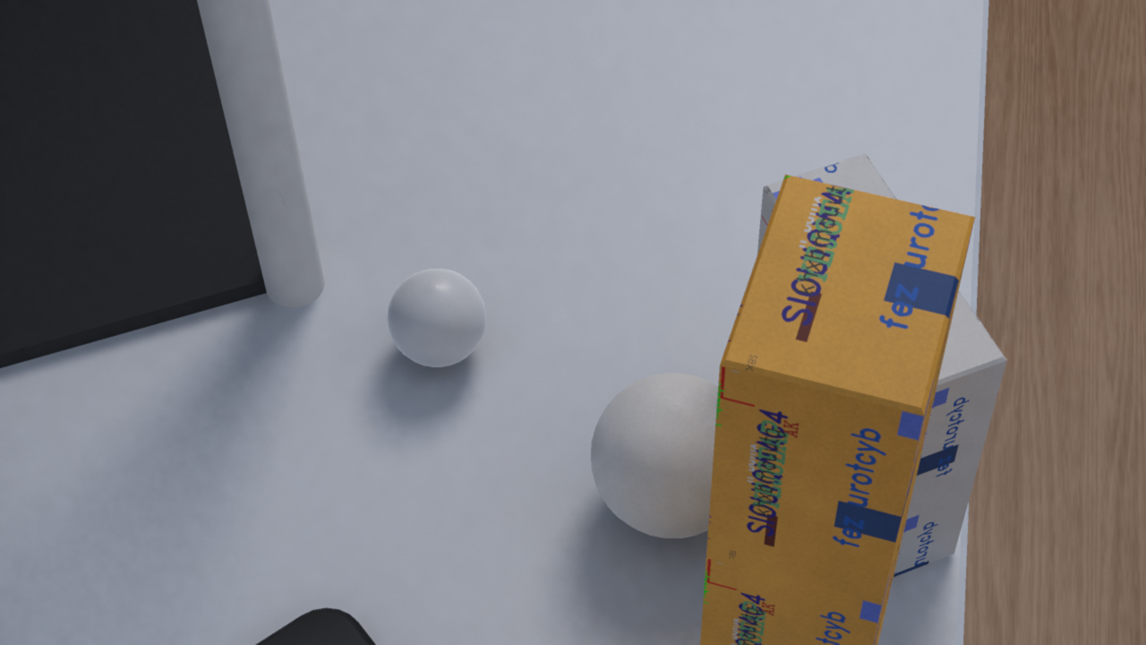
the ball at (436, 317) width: 1.1 inches
